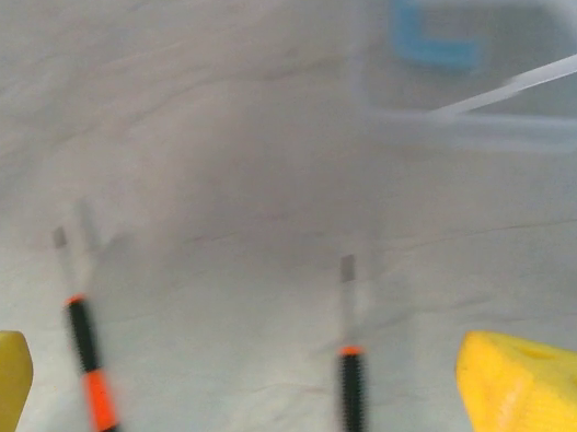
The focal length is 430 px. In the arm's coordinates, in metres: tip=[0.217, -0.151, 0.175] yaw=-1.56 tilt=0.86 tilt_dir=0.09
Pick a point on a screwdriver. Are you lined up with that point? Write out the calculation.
Screwdriver: pixel (354, 400)
Going straight down, the gripper lands at: (270, 368)
Gap right in the image ≈ 0.043 m
Gap up in the image ≈ -0.016 m
Image right, in the arm's axes = (cos(yaw), sin(yaw)) = (cos(-1.56), sin(-1.56)) = (0.011, -1.000)
Image up, in the arm's axes = (-sin(yaw), cos(yaw)) = (1.000, 0.011)
Move = gap right · image right + gap up · image up = 0.043 · (0.011, -1.000) + (-0.016) · (1.000, 0.011) = (-0.016, -0.043) m
Target = tip + move = (0.217, -0.151) + (-0.016, -0.043) = (0.201, -0.194) m
Length of the move = √((-0.016)² + (-0.043)²) = 0.046 m
Lined up (within 0.02 m)? 0.046 ≥ 0.02, so no
